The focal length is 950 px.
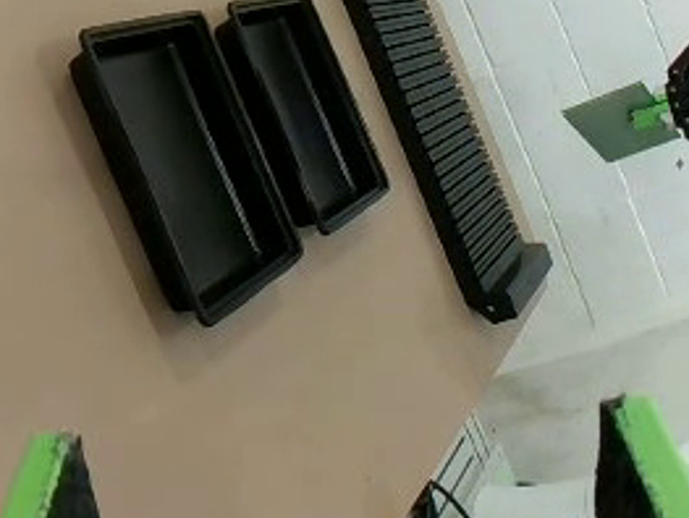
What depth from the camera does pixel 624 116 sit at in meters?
0.819

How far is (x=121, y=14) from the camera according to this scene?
1.997 feet

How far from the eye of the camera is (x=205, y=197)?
633mm

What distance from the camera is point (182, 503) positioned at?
531mm

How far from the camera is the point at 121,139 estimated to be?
54.6 centimetres

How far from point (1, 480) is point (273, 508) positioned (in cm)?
21.6

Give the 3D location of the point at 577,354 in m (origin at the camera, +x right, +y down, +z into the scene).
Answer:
(0.544, 0.232, 2.176)

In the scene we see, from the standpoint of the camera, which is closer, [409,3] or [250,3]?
[250,3]

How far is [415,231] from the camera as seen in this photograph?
2.982 ft

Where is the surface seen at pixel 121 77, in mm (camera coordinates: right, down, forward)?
(-143, -114, 588)

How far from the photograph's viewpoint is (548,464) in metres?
2.237

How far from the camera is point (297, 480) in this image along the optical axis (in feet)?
2.080

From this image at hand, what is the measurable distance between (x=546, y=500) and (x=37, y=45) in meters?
0.819

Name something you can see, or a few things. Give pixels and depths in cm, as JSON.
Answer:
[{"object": "long rack", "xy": [428, 92], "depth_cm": 98.6}, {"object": "BCB", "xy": [611, 124], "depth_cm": 82.8}]

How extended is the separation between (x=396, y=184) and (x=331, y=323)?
218 mm

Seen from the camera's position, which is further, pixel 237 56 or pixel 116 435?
pixel 237 56

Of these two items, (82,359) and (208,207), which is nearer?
(82,359)

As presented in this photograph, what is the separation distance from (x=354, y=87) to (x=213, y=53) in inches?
10.53
